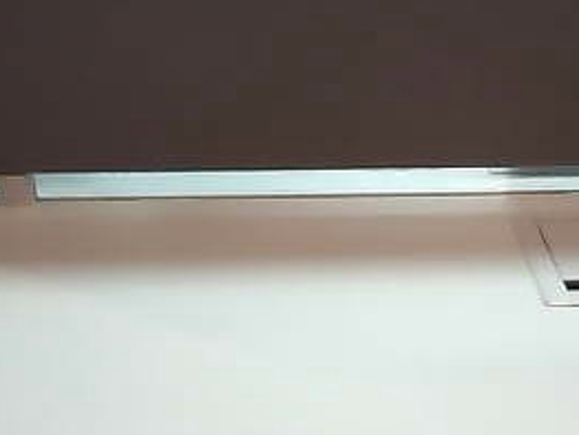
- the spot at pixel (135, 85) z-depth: 0.60m
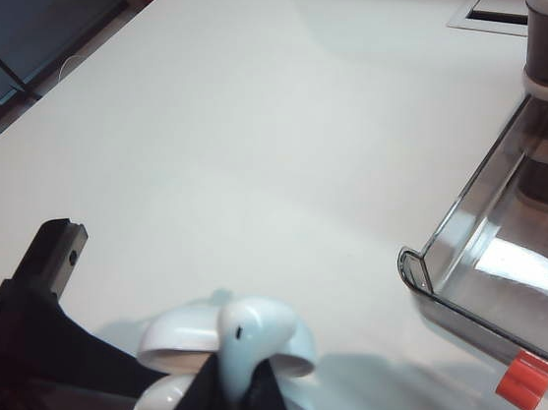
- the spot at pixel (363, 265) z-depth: 0.32m
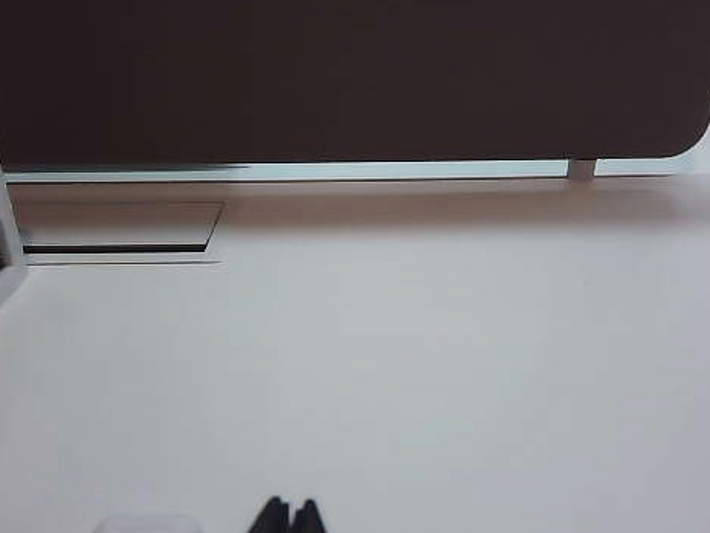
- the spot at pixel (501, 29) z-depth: 0.54m
